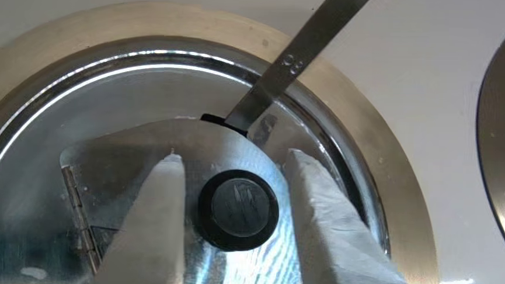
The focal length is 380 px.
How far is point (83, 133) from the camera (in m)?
0.224
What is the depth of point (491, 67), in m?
0.276
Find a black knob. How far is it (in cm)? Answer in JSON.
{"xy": [238, 208], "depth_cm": 19.8}
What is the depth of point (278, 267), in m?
0.209
